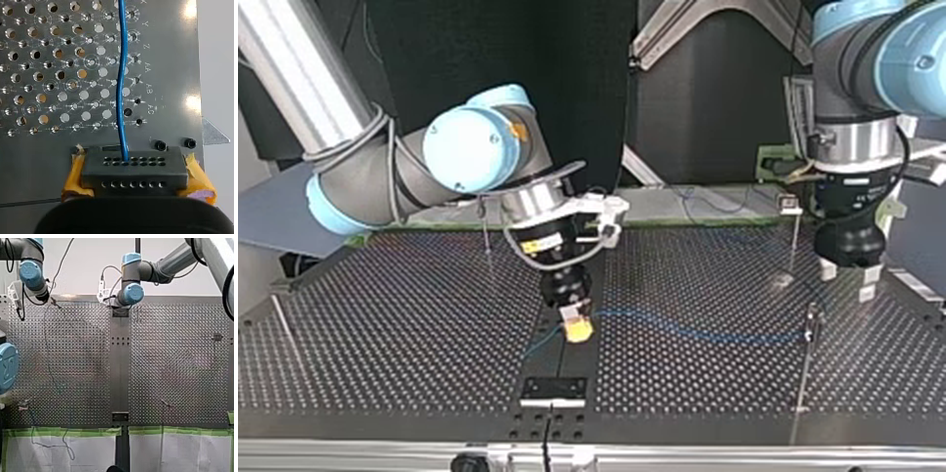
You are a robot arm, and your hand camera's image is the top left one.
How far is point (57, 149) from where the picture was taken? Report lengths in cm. 28.3
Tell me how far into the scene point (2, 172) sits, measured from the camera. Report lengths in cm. 28.4
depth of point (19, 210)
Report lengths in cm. 28.7
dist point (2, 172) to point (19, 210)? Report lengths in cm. 4.0
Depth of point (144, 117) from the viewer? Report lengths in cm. 28.3
